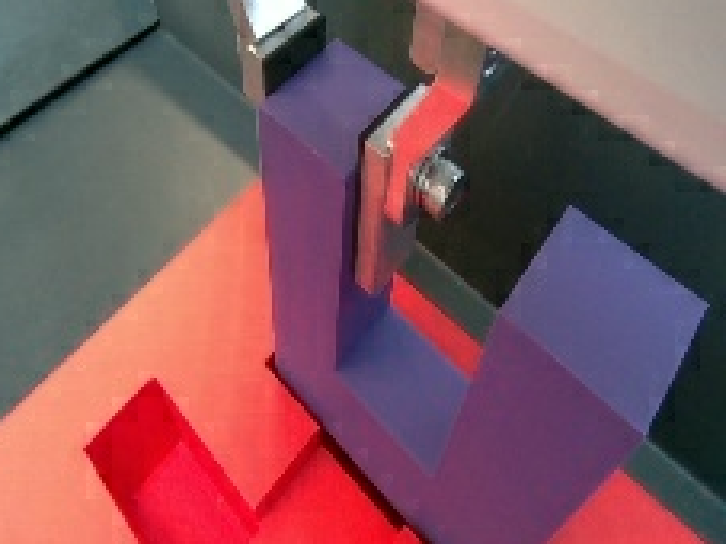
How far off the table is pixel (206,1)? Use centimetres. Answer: 3.9 centimeters
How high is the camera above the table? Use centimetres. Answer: 22.4 centimeters
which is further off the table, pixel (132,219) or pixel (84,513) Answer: pixel (84,513)
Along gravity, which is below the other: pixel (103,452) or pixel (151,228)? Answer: pixel (151,228)
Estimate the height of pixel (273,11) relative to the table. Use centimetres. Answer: 15.3 centimeters
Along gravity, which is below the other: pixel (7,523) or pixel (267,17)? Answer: pixel (7,523)
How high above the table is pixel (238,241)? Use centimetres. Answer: 5.1 centimeters
